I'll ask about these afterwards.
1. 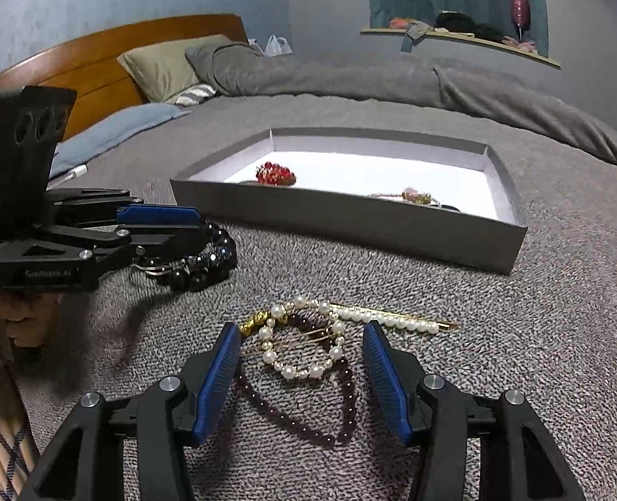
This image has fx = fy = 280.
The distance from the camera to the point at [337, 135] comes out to 0.341 m.
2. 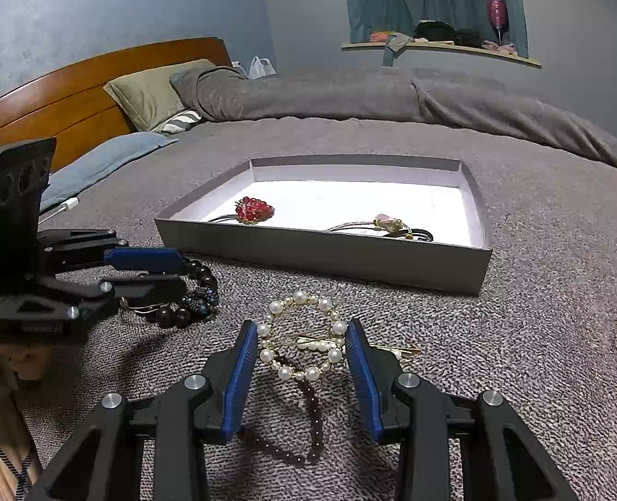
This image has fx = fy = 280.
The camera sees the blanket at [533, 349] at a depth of 0.118 m.
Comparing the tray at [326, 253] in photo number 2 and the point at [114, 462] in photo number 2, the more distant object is the tray at [326, 253] in photo number 2.
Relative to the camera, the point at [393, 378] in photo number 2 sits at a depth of 0.081 m.
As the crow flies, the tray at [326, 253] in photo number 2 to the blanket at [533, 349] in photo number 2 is 0.150 m.
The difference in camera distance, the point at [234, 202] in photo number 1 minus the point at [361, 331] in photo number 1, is 0.086 m.
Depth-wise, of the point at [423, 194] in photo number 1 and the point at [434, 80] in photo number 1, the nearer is the point at [423, 194] in photo number 1.
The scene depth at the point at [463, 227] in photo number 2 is 0.233 m.
